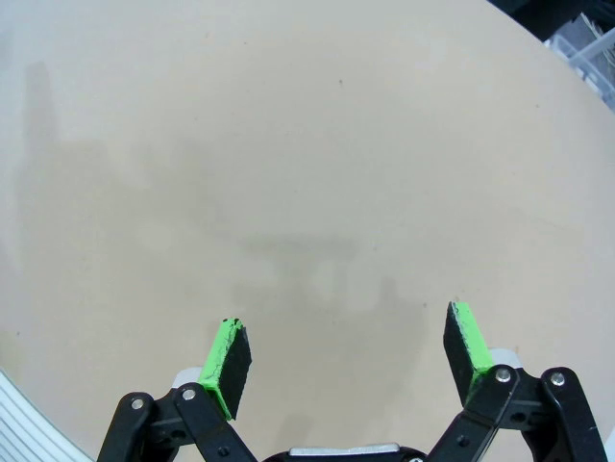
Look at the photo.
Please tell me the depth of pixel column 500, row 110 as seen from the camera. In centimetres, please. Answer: The depth is 28.4 cm.
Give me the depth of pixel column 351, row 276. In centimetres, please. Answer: Maybe 25.9 cm.
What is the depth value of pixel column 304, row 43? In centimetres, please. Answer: Estimated at 27.4 cm.
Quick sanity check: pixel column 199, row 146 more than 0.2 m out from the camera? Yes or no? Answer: yes
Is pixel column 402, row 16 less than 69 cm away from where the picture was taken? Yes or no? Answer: yes
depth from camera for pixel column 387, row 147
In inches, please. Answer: Around 10.7 in.
